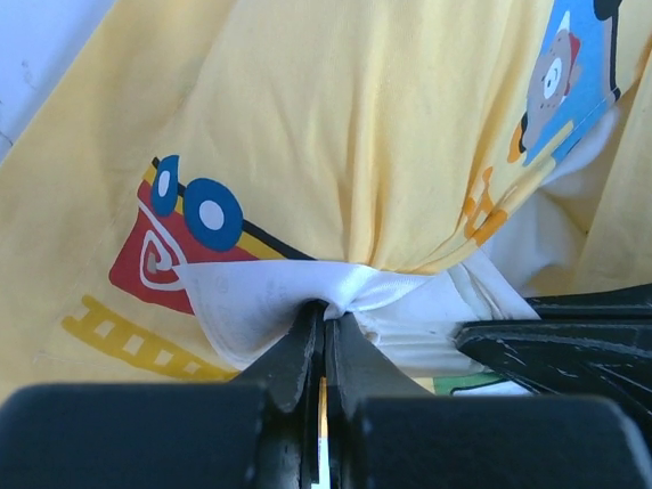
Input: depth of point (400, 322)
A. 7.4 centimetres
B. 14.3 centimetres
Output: B
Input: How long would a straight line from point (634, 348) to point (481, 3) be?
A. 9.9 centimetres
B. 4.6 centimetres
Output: A
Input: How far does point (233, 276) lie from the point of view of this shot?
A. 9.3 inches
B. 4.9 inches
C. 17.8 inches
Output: B
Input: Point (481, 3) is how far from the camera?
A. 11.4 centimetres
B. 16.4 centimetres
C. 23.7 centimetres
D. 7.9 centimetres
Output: A
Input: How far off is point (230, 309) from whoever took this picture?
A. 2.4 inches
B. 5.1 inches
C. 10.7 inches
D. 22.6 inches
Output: B
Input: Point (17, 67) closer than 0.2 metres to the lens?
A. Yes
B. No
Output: A
